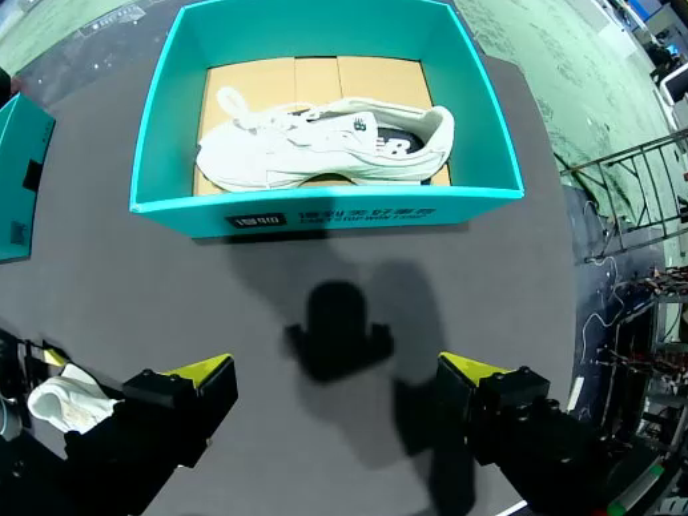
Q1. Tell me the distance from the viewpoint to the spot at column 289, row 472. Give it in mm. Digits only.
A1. 310

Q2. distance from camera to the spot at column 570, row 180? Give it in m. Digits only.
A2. 1.322

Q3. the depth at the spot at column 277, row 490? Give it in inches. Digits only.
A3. 12.0

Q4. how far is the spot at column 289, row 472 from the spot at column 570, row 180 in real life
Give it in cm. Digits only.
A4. 199.6

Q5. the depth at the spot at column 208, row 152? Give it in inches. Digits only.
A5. 10.8

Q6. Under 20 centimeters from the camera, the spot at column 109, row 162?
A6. no

